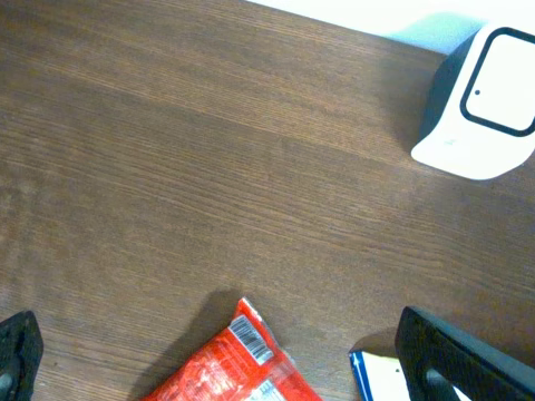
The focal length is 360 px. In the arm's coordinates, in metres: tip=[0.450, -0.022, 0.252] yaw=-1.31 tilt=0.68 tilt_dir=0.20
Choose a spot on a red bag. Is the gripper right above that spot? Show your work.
Red bag: at (239, 369)
Spot straight below the gripper: (207, 295)
Offset right in the picture ~ 0.027 m
Offset up in the picture ~ -0.057 m
Picture right, in the arm's axes = (cos(yaw), sin(yaw)) = (cos(-1.31), sin(-1.31)) = (0.258, -0.966)
Picture up, in the arm's axes = (-sin(yaw), cos(yaw)) = (0.966, 0.258)
Move = offset right * picture right + offset up * picture up = 0.027 * (0.258, -0.966) + (-0.057) * (0.966, 0.258) = (-0.048, -0.041) m
Goal = tip + move = (0.450, -0.022) + (-0.048, -0.041) = (0.402, -0.063) m
Distance to move = sqrt((-0.048)**2 + (-0.041)**2) = 0.063 m
Lined up (within 0.02 m)? 0.063 >= 0.02, so no
